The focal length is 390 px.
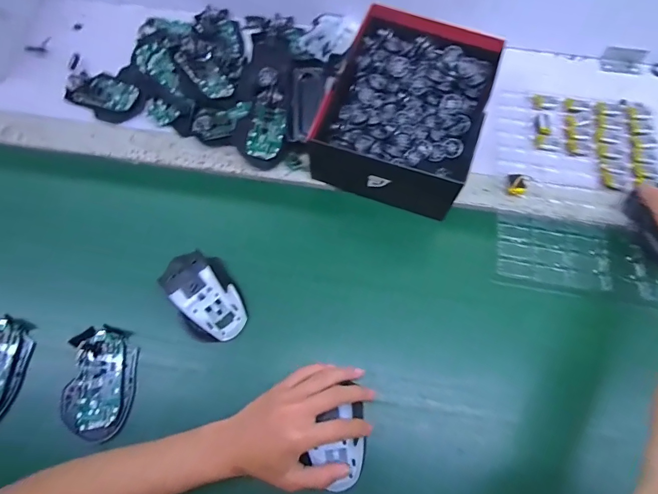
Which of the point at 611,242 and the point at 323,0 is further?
the point at 323,0

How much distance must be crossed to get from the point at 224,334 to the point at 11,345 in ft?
0.788

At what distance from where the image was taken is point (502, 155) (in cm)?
53.9

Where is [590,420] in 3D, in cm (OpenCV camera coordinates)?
(29.0, 19.2, 43.2)

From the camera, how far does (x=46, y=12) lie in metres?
0.658

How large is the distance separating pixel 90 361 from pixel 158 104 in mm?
356

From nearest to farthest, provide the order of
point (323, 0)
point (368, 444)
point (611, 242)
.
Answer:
point (368, 444), point (611, 242), point (323, 0)

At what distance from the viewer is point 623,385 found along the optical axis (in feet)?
1.399

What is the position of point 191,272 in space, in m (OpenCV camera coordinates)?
(-0.156, 0.029, 0.441)

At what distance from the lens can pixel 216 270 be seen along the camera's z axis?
446 mm

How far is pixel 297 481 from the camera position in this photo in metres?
0.356

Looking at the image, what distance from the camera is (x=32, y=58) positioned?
0.596 meters

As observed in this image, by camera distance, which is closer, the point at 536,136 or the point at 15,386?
the point at 15,386

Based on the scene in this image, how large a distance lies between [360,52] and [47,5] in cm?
54.9

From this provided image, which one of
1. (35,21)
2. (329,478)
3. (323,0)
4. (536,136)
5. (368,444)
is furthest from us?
(323,0)

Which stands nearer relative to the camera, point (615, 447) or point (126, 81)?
point (615, 447)

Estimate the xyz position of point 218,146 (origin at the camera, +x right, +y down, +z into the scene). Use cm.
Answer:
(-15.1, -13.8, 53.4)

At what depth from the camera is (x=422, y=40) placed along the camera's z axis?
0.536 m

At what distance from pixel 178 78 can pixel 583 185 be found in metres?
0.581

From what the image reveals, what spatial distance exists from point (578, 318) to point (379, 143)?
1.066 ft

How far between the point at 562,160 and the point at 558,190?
0.149 ft

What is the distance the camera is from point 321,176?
0.525 m

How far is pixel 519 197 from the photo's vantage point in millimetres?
518
